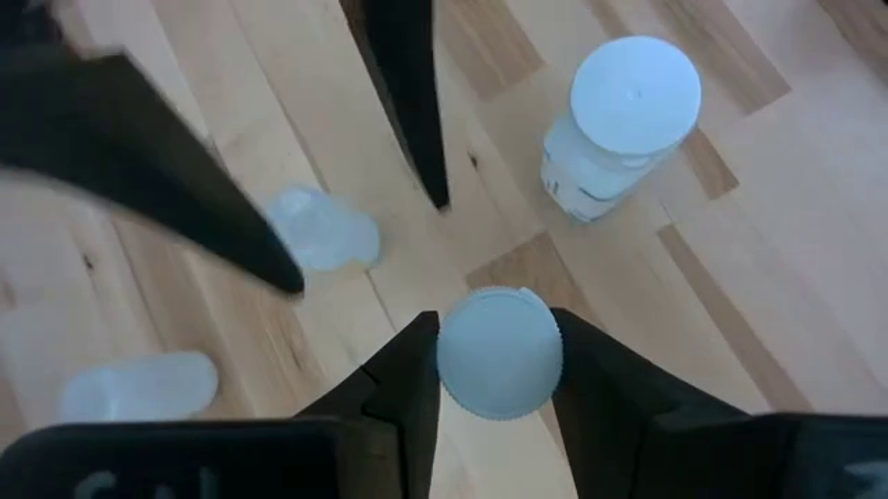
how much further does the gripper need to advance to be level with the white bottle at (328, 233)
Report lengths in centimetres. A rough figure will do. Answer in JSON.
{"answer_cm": 7}
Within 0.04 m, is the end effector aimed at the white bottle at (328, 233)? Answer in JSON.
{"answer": false}
